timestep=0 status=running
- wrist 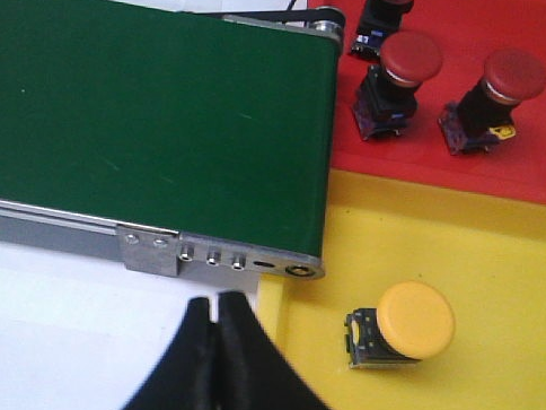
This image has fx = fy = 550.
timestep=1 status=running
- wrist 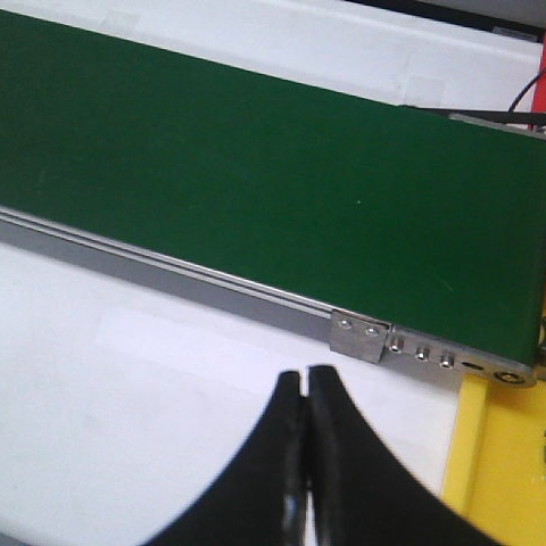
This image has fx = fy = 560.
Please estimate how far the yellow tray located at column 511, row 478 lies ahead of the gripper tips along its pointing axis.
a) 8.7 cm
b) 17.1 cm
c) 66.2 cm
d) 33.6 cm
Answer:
b
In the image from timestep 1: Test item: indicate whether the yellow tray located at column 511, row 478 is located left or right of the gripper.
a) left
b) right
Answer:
b
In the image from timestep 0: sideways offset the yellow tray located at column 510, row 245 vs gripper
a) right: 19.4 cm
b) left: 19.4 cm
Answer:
a
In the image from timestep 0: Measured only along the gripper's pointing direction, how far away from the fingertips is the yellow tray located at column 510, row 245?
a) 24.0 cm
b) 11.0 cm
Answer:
a
